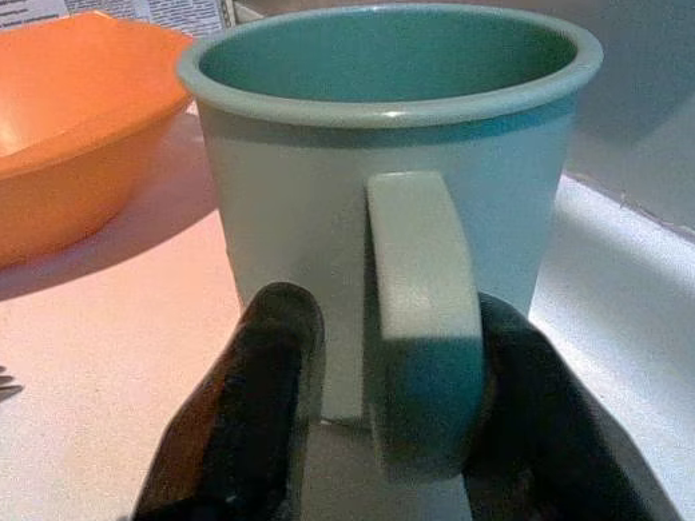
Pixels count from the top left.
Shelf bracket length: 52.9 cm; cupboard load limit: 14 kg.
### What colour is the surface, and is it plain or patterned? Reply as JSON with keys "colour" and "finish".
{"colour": "white", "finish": "plain"}

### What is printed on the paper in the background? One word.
Text

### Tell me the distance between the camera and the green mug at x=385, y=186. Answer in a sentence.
It's about 8.5 cm away.

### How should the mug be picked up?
Grip its handle firmly between the two fingers and keep it upright while lifting.

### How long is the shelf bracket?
52.9 cm long

